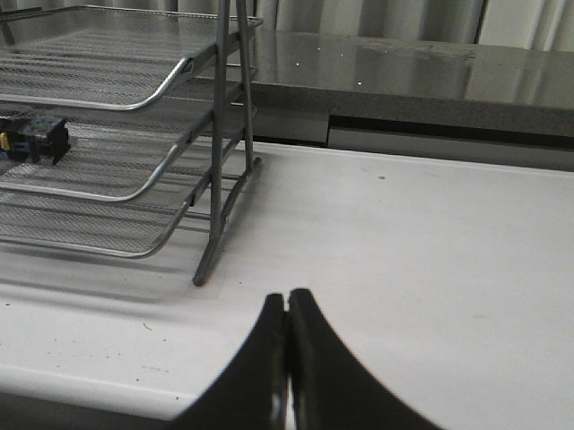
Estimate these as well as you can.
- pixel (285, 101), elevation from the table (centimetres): 6.8
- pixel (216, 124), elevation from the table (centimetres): 12.1
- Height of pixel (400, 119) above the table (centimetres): 5.8
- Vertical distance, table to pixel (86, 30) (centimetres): 16.3
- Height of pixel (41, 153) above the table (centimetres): 10.8
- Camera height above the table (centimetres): 25.9
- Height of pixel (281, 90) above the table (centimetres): 8.4
